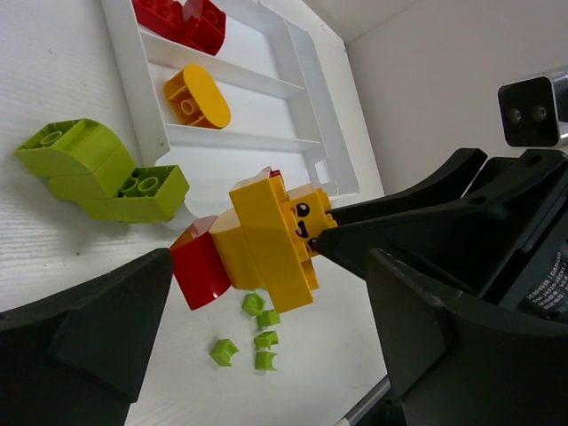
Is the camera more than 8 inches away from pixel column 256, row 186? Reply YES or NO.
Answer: NO
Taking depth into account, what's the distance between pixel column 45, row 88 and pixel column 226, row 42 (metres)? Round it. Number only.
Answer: 0.24
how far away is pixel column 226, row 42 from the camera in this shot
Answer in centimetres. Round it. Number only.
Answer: 42
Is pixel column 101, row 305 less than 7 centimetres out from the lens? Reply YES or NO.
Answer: NO
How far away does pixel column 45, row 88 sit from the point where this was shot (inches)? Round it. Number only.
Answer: 9
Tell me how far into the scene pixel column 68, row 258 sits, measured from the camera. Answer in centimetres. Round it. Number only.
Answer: 22
